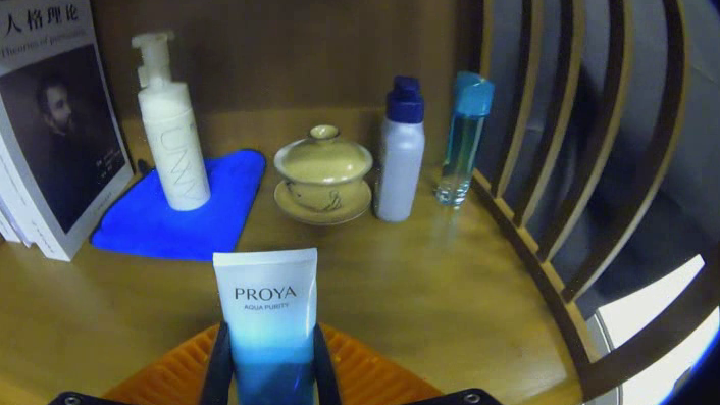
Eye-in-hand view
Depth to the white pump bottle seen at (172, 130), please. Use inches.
9.1 inches
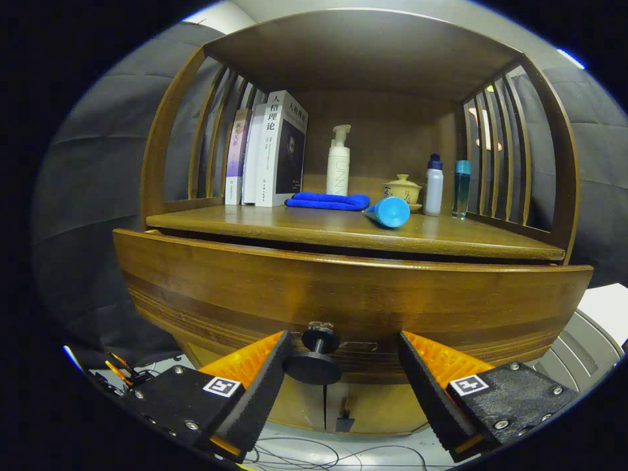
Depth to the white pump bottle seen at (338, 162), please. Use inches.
16.2 inches
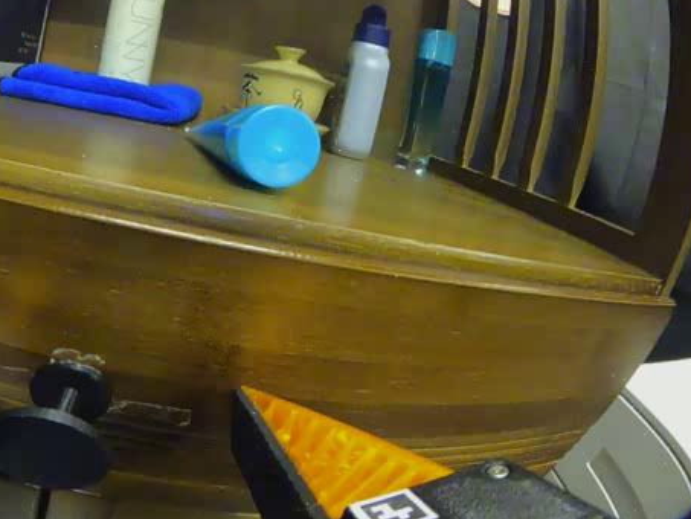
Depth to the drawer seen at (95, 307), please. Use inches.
5.2 inches
